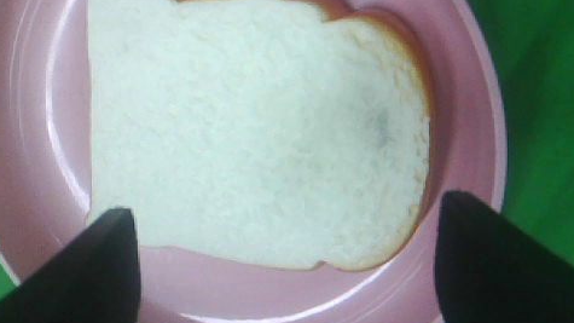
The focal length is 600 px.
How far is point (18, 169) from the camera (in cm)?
25.6
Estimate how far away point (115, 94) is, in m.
0.228
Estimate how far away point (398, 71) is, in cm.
20.2
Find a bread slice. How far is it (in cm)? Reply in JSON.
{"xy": [260, 127], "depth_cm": 21.6}
